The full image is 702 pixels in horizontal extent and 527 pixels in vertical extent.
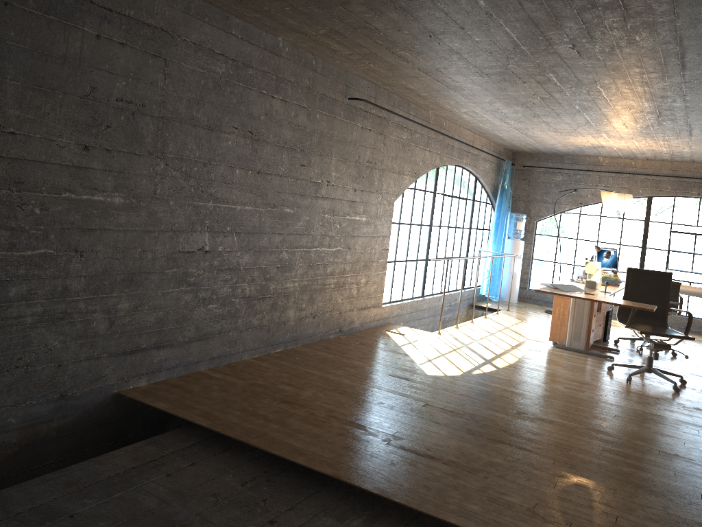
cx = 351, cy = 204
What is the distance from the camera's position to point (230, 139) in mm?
4328

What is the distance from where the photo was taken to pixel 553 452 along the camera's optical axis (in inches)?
140

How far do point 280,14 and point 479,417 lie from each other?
9.85 ft

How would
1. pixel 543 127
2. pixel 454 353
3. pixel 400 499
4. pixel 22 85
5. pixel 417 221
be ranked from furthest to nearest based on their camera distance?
1. pixel 417 221
2. pixel 543 127
3. pixel 454 353
4. pixel 22 85
5. pixel 400 499

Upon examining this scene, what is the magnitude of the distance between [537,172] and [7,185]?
8.72 m

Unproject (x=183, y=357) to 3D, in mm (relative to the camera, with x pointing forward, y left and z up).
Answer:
(4155, 1151, -1051)

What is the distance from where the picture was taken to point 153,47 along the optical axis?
367 cm

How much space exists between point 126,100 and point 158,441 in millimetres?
1921

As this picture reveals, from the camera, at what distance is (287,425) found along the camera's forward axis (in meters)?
3.48

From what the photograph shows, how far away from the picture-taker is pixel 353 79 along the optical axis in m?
5.69

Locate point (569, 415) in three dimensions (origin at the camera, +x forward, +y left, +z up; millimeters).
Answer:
(4285, -1546, -1491)

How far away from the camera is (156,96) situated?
12.2ft

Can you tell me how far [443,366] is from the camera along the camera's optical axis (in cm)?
526

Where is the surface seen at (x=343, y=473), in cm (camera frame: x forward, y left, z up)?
(295, 4, -131)

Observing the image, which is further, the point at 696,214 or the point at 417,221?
the point at 417,221

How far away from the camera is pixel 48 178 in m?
3.17

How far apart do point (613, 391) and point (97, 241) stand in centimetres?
422

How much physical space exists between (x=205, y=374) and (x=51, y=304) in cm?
132

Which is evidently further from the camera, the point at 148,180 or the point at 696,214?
the point at 696,214

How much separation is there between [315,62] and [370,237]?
78.7 inches

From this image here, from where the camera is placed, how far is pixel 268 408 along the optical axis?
3.71m

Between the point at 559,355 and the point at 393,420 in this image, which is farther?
the point at 559,355

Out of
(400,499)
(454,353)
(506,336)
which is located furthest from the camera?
(506,336)
